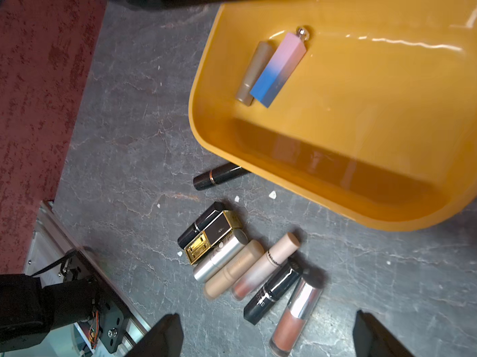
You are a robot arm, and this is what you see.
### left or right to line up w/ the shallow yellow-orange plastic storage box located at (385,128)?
Right

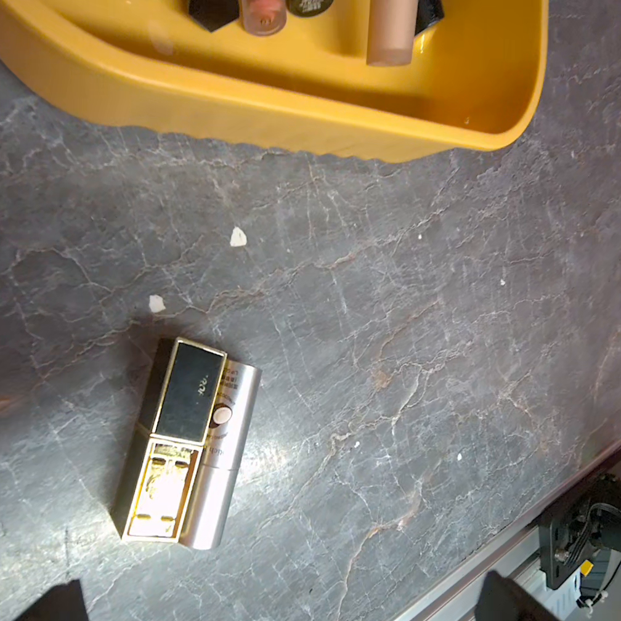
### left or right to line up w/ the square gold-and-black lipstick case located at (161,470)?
Left

